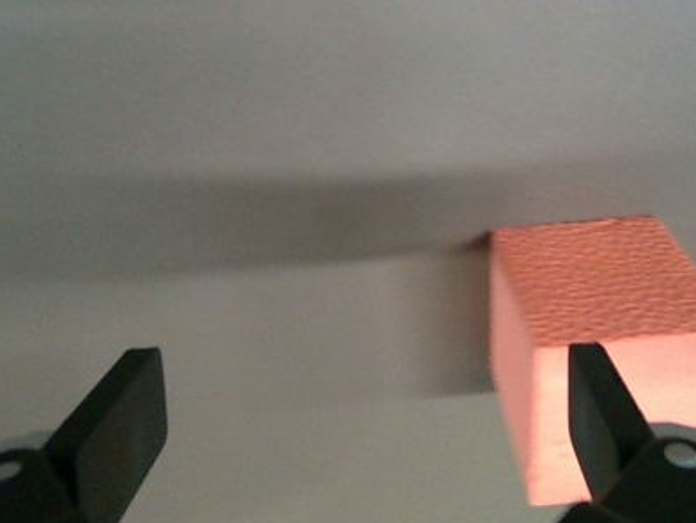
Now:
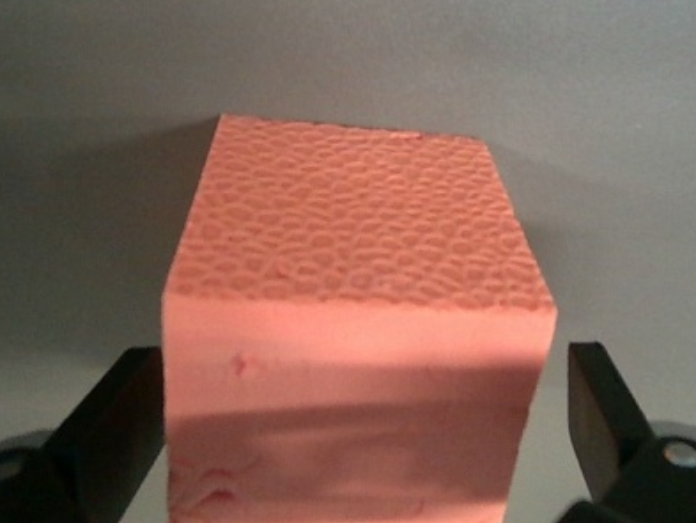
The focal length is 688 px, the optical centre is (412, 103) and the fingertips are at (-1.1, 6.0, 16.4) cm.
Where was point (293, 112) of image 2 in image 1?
[531, 219]
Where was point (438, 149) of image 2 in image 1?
[631, 230]
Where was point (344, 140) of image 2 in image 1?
[573, 234]
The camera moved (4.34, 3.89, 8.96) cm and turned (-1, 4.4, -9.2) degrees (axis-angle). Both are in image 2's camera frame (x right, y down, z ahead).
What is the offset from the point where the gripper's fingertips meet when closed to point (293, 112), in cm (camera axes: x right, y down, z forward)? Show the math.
Match in image 1: (531, 219)
Lens distortion: small
Without the rotation = (531, 219) rotated by (1, -4.4, 9.2) degrees = (458, 219)
Disparity in x = 458 - 293 = 165 px
Pixels from centre = 458 - 412 = 46 px
Depth = (focal length · move right - pixels from centre · move ahead) / disparity = (688 · 4.34 - 46 · 8.96) / 165 = (2985.92 - 412.16) / 165 = 2573.76 / 165 = 15.6 cm
Right of the camera = (x - centre x) · depth / focal length = (293 - 412) · 15.6 / 688 = -2.7 cm
Down from the camera = (y - centre y) · depth / focal length = (112 - 103) · 15.6 / 688 = 0.2 cm
From the fingertips = (right, down, depth) - fingertips = (-2.7, 0.2, 15.6) - (-1.1, 6.0, 16.4) = (-1.6, -5.8, -0.8) cm
Between the fingers? no
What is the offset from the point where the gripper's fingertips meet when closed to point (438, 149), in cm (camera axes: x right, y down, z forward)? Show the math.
Match in image 1: (631, 230)
Lens distortion: small
Without the rotation = (631, 230) rotated by (1, -4.4, 9.2) degrees = (552, 244)
Disparity in x = 552 - 438 = 114 px
Pixels from centre = 552 - 412 = 140 px
Depth = (focal length · move right - pixels from centre · move ahead) / disparity = (688 · 4.34 - 140 · 8.96) / 114 = (2985.92 - 1254.4) / 114 = 1731.52 / 114 = 15.2 cm
Right of the camera = (x - centre x) · depth / focal length = (438 - 412) · 15.2 / 688 = 0.6 cm
Down from the camera = (y - centre y) · depth / focal length = (149 - 103) · 15.2 / 688 = 1.0 cm
From the fingertips = (right, down, depth) - fingertips = (0.6, 1.0, 15.2) - (-1.1, 6.0, 16.4) = (1.7, -5.0, -1.2) cm
Between the fingers? no
